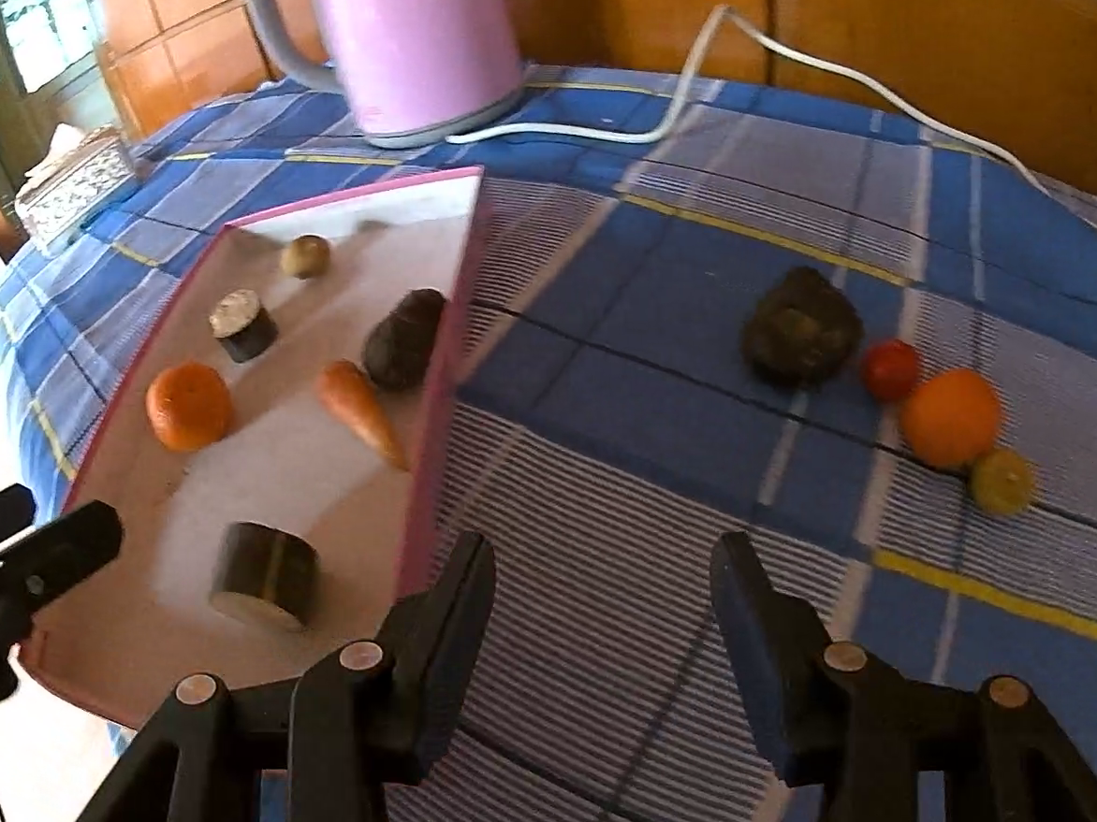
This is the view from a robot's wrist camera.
Query: If the gripper were directly over the small red fruit at (892,366) but should be over the dark lumpy fruit at (398,349), which way should it shift to correct the error, left or right?
Result: Left.
Query: Suppose the right side of the image were blacked out. Would the small red fruit at (892,366) be hidden?
Result: Yes.
